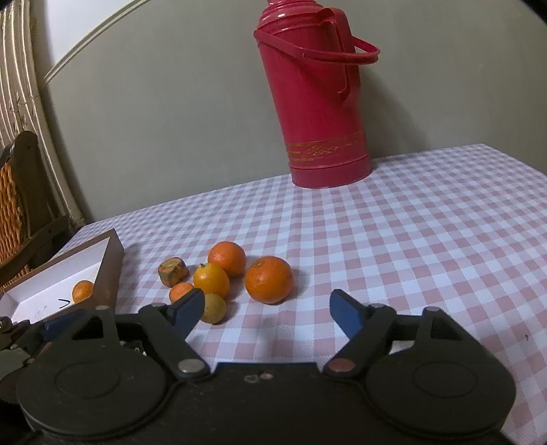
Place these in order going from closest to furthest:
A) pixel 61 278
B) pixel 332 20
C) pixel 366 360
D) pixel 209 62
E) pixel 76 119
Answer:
pixel 366 360
pixel 332 20
pixel 61 278
pixel 209 62
pixel 76 119

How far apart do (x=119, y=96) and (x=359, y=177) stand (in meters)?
0.604

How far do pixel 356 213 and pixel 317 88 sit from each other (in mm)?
192

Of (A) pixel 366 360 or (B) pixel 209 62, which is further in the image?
(B) pixel 209 62

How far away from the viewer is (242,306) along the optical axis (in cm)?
21.7

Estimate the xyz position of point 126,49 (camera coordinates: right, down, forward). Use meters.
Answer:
(-0.354, -0.456, 0.444)

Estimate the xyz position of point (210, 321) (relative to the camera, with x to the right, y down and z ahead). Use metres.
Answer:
(-0.047, 0.074, 0.198)

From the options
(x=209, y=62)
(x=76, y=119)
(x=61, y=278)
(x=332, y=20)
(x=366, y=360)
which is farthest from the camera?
(x=76, y=119)

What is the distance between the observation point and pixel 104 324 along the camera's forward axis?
2.73 inches

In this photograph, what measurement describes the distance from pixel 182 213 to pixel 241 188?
5.12 inches

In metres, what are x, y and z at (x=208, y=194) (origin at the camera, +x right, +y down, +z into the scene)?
(-0.127, -0.079, 0.538)

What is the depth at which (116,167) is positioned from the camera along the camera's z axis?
0.610 metres

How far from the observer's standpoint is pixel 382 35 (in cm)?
36.4

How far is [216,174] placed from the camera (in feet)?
1.903

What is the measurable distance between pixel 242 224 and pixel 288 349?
22.5cm

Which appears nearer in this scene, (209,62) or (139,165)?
(209,62)

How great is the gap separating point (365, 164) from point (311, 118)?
4.79 inches

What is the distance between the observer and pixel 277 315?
0.198 m

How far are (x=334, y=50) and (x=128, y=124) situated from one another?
518 millimetres

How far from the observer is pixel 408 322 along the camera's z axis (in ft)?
0.262

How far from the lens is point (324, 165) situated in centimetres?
38.7

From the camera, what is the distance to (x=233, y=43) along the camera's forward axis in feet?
1.399

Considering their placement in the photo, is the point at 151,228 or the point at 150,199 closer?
the point at 151,228
